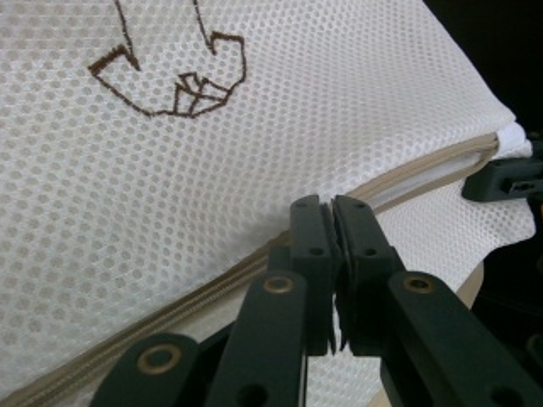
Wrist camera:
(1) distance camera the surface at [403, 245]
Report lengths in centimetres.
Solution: 19.5 centimetres
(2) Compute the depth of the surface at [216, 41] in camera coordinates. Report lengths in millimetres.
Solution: 143 millimetres
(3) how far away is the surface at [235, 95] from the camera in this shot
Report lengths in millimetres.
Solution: 144 millimetres
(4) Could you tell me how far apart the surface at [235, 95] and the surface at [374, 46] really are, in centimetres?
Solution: 8.8 centimetres
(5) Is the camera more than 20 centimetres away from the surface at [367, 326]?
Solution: No
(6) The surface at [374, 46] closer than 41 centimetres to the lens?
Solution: Yes
